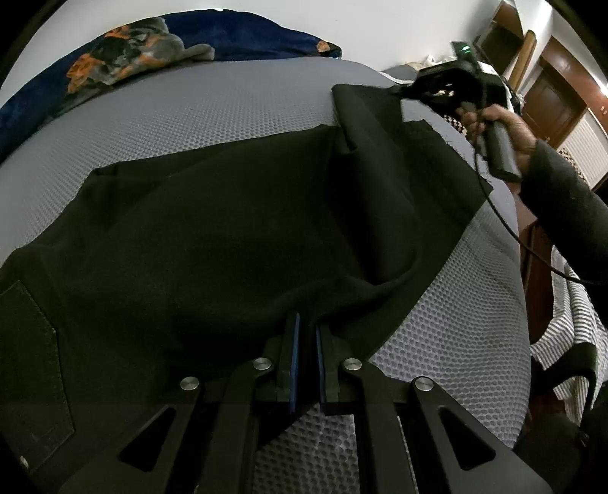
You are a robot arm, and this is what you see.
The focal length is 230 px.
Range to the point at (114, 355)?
0.09 meters or so.
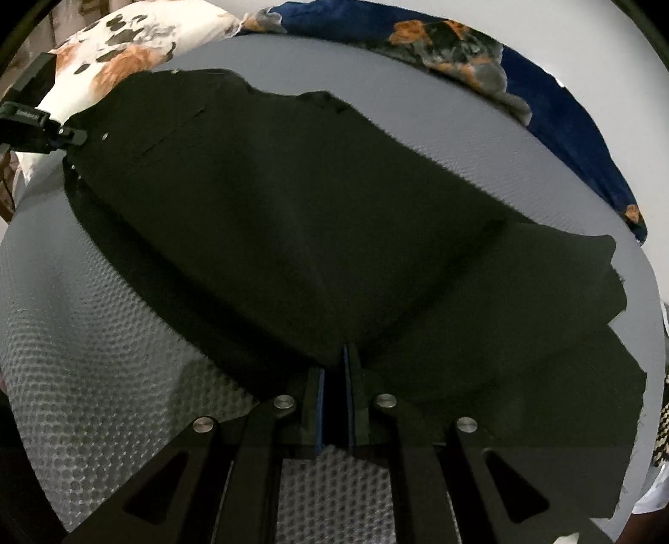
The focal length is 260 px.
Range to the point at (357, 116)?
0.22 meters or so.
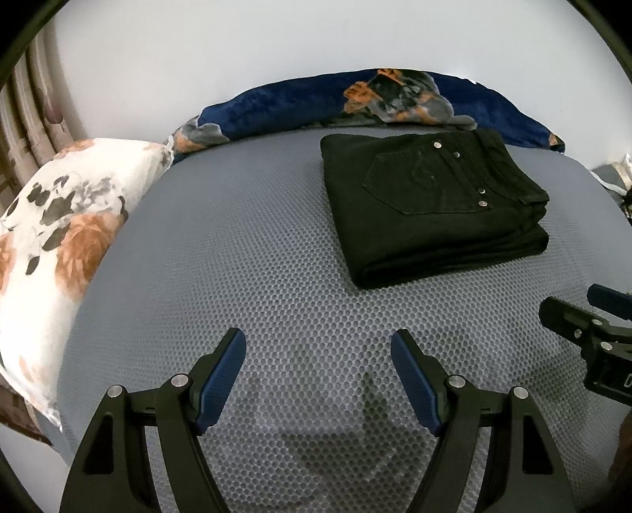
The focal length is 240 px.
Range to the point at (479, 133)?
0.24 meters or so.
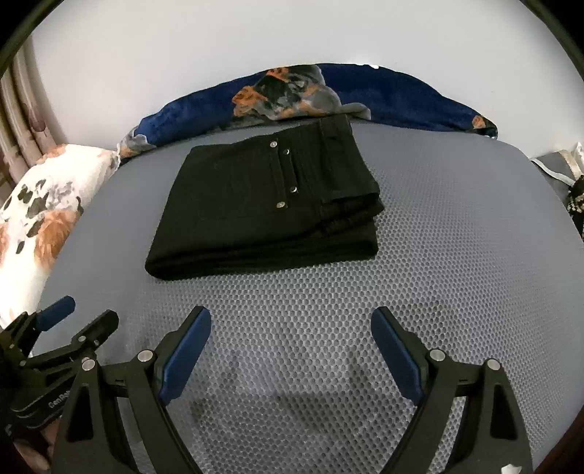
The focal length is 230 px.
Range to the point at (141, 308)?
0.21 meters or so.
